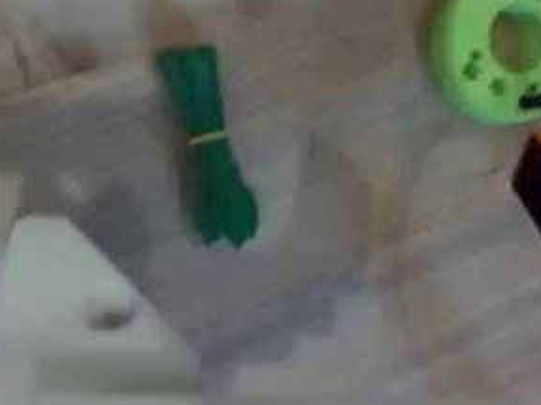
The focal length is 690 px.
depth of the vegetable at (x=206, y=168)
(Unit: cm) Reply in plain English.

Maybe 34.6 cm.

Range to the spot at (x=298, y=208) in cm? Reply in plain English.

Looks like 37.1 cm.

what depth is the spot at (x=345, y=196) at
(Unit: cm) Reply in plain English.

About 38.1 cm.

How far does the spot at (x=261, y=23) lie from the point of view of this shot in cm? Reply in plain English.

Roughly 36.9 cm.

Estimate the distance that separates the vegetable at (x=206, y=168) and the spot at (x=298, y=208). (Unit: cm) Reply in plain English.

I'd say 5.7 cm.

